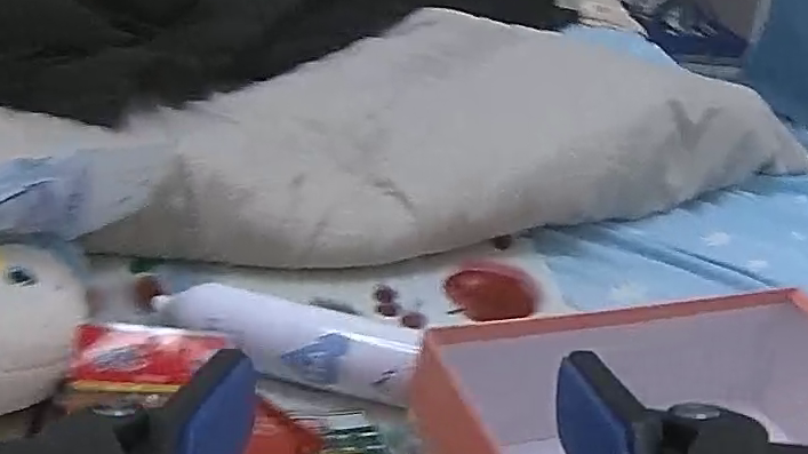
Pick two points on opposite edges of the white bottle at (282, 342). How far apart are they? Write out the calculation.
Physical size ≈ 5.8 cm
Edges: (274, 378), (292, 301)
Apparent size = √((292 - 274)² + (378 - 301)²) = 79 px
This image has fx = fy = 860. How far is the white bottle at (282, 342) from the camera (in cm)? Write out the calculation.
Distance = focal length · physical size / apparent size = 860 · 5.8 / 79 = 63.1 cm
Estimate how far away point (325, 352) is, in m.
0.60
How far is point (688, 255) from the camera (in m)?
0.88
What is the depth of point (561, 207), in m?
0.85
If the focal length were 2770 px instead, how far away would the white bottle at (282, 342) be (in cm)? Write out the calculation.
Distance = focal length · physical size / apparent size = 2770 · 5.8 / 79 = 203.4 cm
